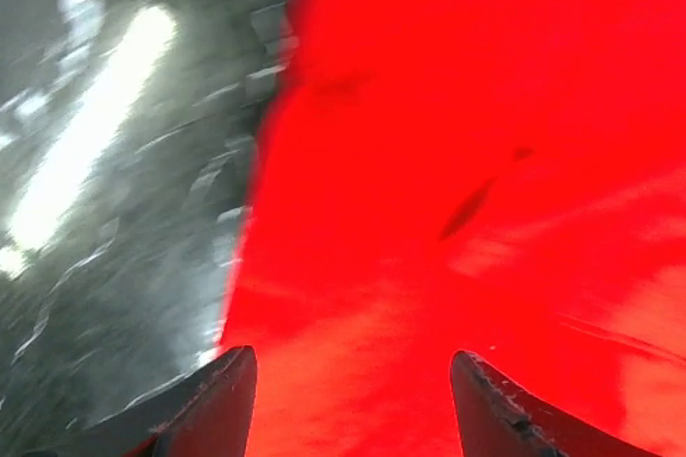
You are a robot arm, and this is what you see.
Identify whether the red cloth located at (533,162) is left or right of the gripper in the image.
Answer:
right
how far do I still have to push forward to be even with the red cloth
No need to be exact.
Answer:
86 mm
